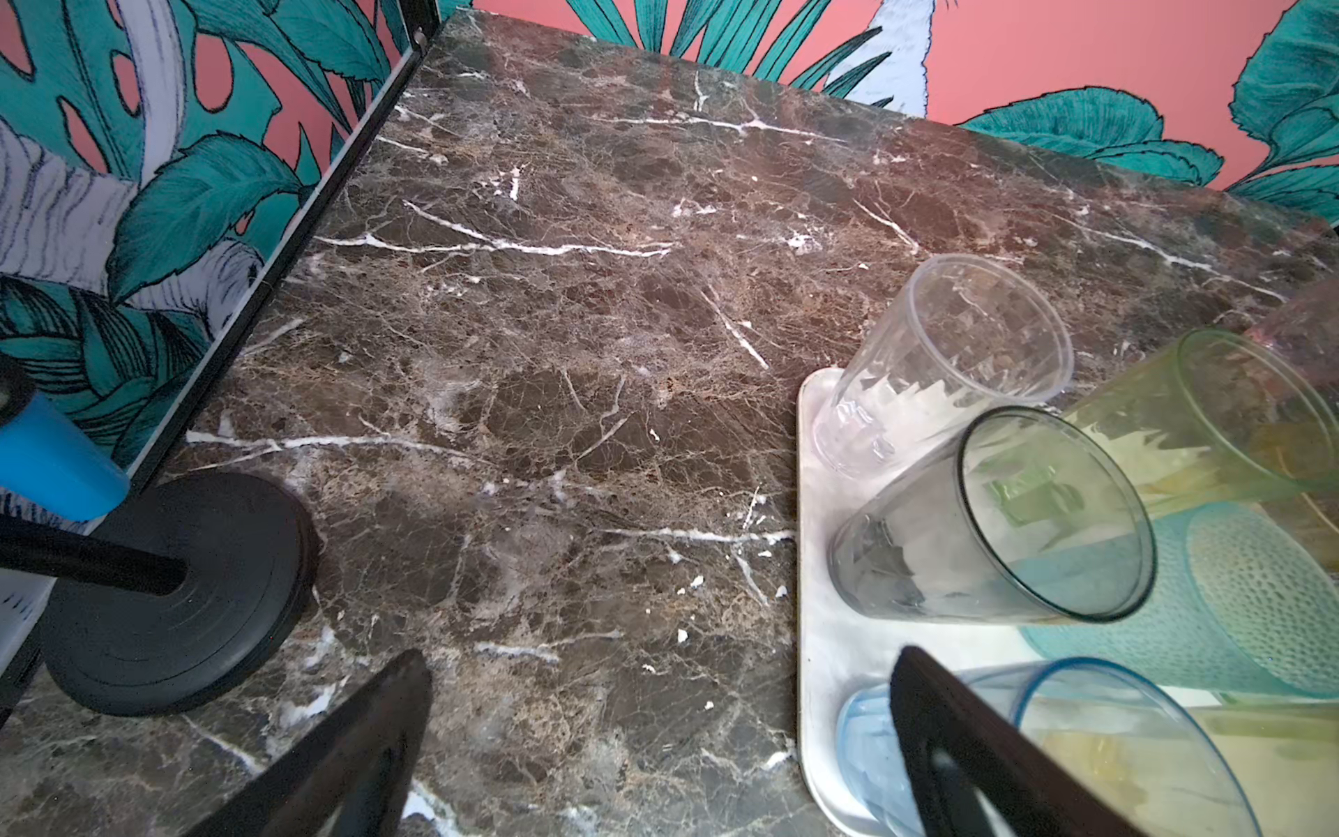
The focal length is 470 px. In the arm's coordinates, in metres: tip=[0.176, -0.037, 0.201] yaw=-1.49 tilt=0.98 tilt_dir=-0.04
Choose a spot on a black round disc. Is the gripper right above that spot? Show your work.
Black round disc: at (141, 655)
Going straight down, the gripper lands at: (599, 677)
Offset right in the picture ≈ -0.222 m
Offset up in the picture ≈ 0.009 m
Picture right, in the arm's axes = (cos(yaw), sin(yaw)) = (cos(-1.49), sin(-1.49)) = (0.081, -0.997)
Picture up, in the arm's axes = (-sin(yaw), cos(yaw)) = (0.997, 0.081)
Move = offset right · picture right + offset up · picture up = -0.222 · (0.081, -0.997) + 0.009 · (0.997, 0.081) = (-0.009, 0.222) m
New position = tip + move = (0.176, -0.037) + (-0.009, 0.222) = (0.167, 0.185) m
Length of the move = √((-0.009)² + 0.222²) = 0.222 m
Lined up (within 0.02 m)? 0.222 ≥ 0.02, so no
